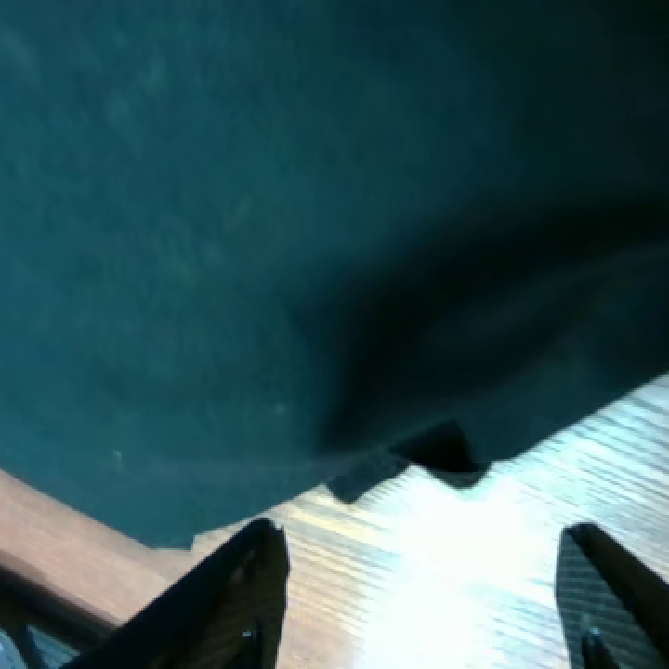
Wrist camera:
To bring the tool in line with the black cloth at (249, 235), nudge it left.
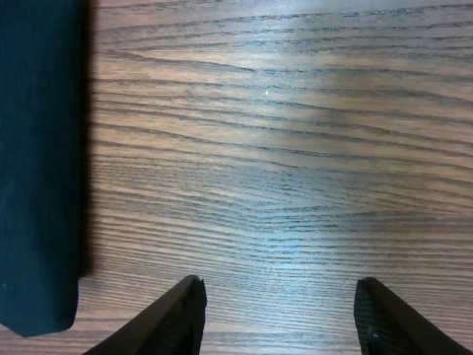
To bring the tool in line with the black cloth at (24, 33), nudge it left.
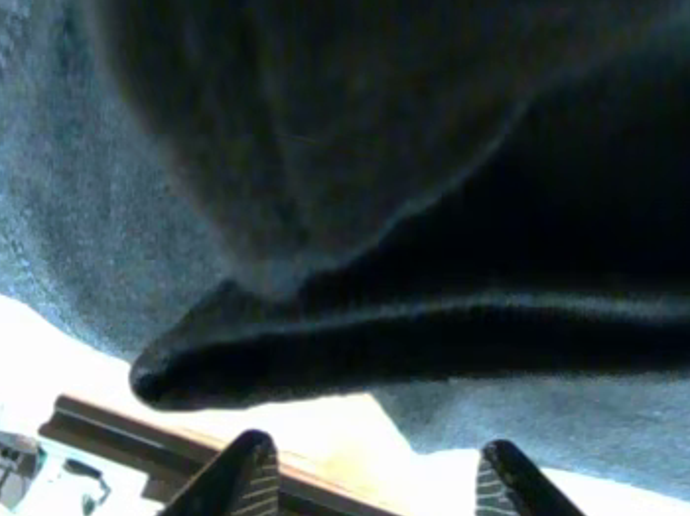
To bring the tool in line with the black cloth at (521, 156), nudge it right.
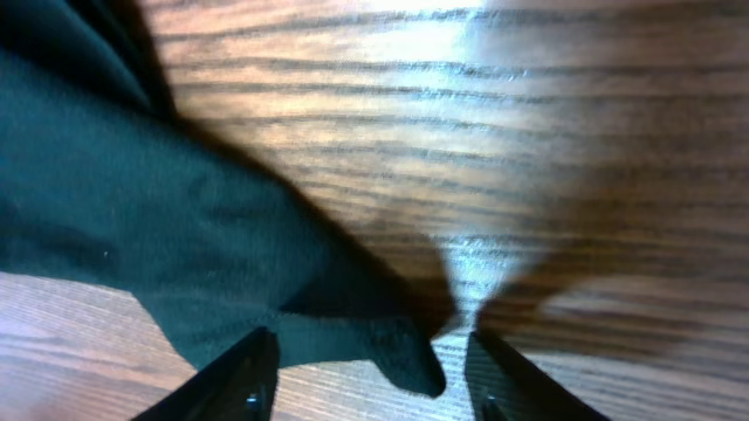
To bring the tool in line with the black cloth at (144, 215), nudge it left.
